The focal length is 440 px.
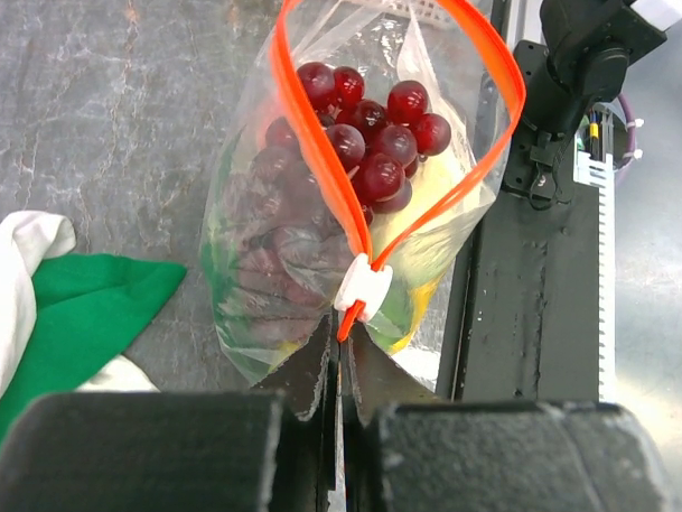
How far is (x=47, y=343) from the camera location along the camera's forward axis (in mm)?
280

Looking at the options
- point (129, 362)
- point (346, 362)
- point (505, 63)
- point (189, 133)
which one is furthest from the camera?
point (189, 133)

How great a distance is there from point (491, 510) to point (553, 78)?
1.442ft

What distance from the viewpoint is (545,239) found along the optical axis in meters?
0.401

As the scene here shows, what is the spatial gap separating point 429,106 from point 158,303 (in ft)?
0.795

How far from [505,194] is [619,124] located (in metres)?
0.173

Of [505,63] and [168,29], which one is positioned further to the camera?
[168,29]

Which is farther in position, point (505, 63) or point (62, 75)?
point (62, 75)

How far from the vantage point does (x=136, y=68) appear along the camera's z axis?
0.424 meters

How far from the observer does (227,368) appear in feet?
1.082

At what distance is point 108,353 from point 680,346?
1.526ft

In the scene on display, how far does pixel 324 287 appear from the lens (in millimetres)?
177

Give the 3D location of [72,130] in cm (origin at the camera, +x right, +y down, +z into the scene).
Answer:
(-23.9, -11.1, 39.1)

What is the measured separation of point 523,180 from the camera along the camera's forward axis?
16.36 inches

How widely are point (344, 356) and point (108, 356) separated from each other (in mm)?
257

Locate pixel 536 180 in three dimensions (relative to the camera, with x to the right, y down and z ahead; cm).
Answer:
(18.5, -7.1, 41.2)

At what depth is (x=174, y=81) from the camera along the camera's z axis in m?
0.423

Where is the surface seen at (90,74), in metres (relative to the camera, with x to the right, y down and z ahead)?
(-0.237, -0.171, 0.415)

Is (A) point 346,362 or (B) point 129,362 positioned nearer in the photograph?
(A) point 346,362

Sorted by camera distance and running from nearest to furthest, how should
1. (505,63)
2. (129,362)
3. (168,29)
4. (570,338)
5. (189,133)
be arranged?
(505,63) < (129,362) < (570,338) < (189,133) < (168,29)

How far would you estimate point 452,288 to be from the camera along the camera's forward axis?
38.0cm

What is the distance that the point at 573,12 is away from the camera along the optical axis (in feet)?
1.099

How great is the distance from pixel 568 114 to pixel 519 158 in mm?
57
